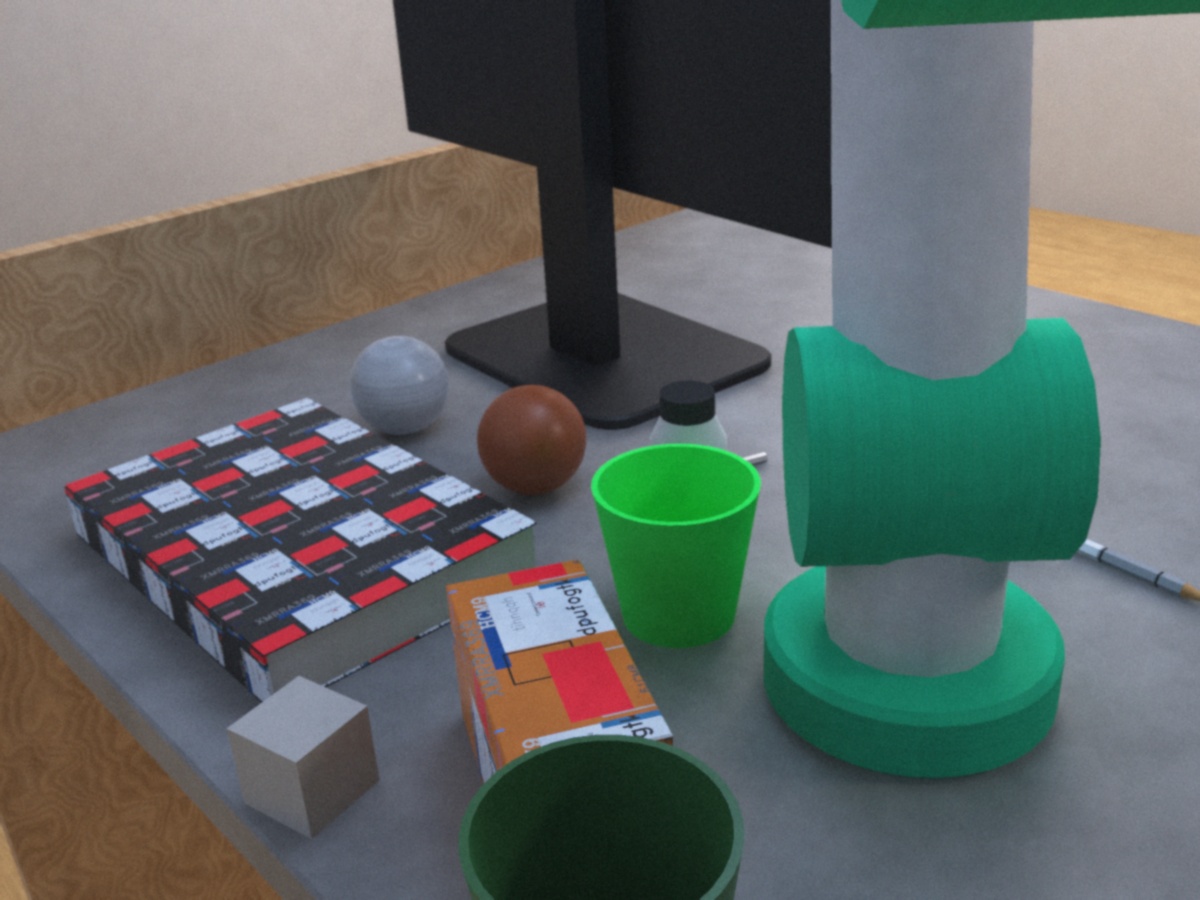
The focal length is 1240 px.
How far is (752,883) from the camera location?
47.6 cm

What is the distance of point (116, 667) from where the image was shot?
62.2cm

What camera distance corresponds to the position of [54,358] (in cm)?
92.6

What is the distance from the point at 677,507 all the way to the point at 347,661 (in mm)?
185

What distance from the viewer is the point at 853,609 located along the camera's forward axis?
531 mm

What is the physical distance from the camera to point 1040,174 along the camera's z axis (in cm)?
398.4

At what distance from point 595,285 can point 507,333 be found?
119mm

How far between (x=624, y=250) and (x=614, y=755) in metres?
0.828

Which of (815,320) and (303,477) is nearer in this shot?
(303,477)

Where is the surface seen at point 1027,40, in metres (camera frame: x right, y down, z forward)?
(0.162, -0.156, 0.469)

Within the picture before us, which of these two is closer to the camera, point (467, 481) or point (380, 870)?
point (380, 870)

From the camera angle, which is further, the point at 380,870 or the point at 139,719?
the point at 139,719

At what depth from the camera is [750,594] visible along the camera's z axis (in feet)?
2.137

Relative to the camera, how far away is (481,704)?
18.94 inches

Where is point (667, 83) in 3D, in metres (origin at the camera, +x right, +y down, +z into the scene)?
(0.043, -0.233, 0.786)

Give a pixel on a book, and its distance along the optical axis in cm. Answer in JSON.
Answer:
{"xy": [296, 542], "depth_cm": 65.6}

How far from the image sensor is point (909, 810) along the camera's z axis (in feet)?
1.661

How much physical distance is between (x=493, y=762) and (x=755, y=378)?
48.2 cm
